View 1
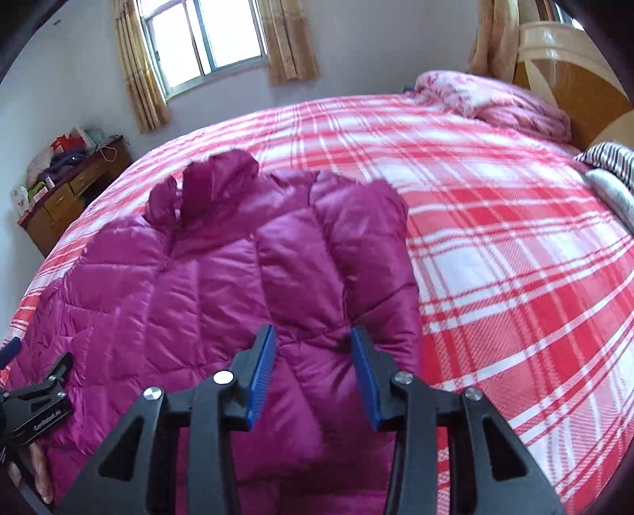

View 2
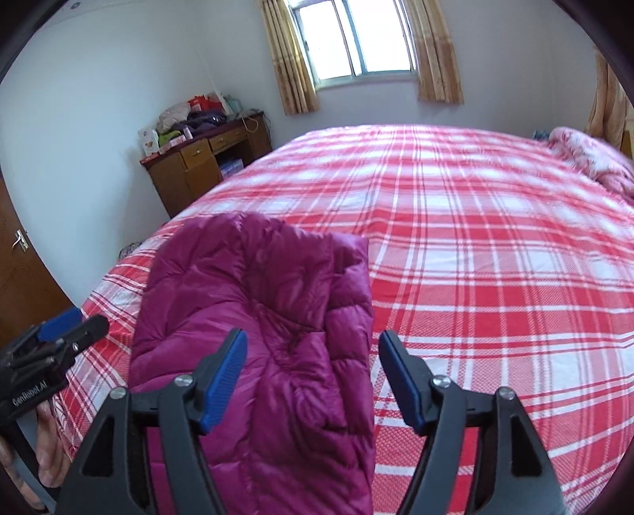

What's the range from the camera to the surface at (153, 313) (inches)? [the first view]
approximately 6.4 inches
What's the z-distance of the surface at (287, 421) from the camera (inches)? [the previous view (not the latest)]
approximately 4.0 inches
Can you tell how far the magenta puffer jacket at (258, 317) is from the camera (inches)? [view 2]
approximately 7.0 inches
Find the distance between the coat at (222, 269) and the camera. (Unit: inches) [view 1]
approximately 6.8 inches
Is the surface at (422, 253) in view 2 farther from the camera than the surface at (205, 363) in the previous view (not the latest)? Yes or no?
yes
